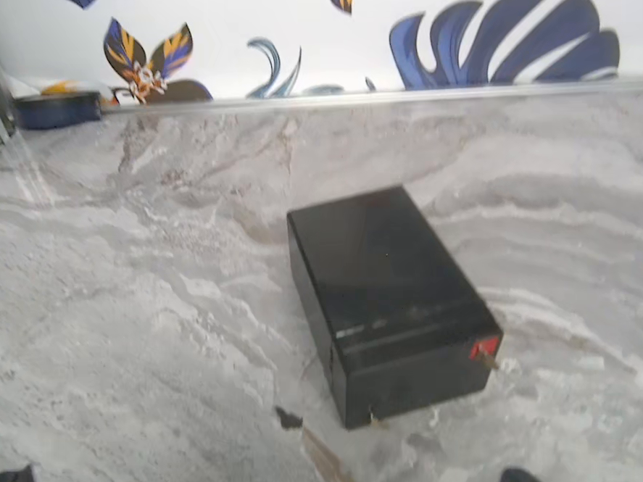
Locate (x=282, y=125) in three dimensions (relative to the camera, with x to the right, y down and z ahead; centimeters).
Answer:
(-3.6, -9.4, 41.3)

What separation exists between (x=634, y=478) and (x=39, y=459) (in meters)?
0.27

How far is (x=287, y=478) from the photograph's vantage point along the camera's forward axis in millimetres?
220

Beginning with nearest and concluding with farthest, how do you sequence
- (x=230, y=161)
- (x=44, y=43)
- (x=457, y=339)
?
(x=457, y=339) < (x=230, y=161) < (x=44, y=43)

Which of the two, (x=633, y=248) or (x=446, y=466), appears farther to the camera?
(x=633, y=248)

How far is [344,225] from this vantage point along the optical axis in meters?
0.26

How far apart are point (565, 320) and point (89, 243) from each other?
297mm

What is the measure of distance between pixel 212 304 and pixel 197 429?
0.234 feet

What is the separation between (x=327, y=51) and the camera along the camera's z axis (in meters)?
0.46

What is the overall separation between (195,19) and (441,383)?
0.38 meters

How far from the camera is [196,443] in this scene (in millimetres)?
230

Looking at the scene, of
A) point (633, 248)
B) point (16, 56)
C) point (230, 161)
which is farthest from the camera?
point (16, 56)

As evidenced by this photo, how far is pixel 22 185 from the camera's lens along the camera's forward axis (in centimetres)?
37.9

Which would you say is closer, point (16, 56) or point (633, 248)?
point (633, 248)

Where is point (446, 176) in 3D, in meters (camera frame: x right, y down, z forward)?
(0.086, -0.044, 0.357)

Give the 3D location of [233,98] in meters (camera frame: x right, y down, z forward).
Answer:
(-0.095, -0.139, 0.495)

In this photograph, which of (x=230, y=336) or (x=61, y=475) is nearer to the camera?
(x=61, y=475)

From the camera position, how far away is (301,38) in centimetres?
45.6

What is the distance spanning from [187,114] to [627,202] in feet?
1.12

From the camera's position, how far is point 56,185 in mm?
375

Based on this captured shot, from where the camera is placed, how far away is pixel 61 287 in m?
0.30

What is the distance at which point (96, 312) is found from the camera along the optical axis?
28.3cm

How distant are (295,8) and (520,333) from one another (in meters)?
0.32
